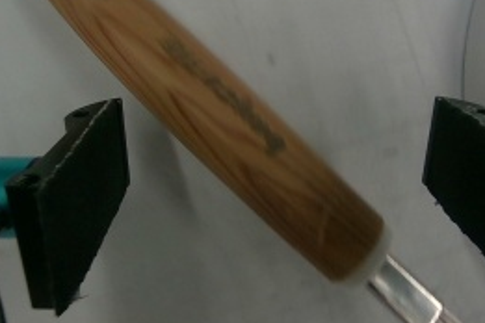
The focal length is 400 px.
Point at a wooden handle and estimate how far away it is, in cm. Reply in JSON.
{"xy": [212, 112], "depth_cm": 9.3}
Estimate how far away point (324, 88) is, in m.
0.115
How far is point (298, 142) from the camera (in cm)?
9.6
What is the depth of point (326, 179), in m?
0.093
